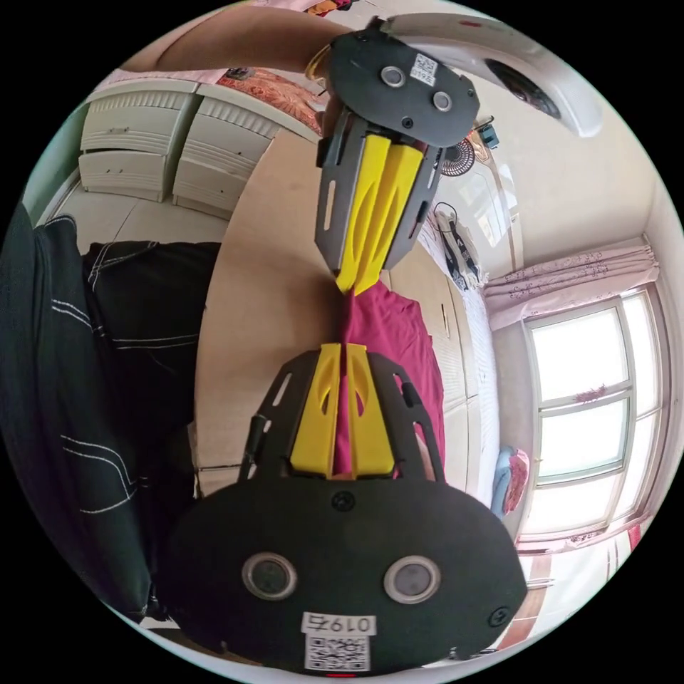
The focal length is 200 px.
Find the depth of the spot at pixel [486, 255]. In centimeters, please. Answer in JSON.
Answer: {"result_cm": 206.3}
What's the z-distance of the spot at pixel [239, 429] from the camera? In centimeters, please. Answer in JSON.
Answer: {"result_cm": 18.3}
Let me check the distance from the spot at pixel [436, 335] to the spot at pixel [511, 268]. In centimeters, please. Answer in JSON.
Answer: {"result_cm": 306.2}
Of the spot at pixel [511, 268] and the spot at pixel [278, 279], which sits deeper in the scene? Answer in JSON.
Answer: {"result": "spot at pixel [511, 268]"}
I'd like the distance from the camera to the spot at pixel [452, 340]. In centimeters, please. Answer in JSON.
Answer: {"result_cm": 81.5}
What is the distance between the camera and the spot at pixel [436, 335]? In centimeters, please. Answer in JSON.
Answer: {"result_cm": 66.0}
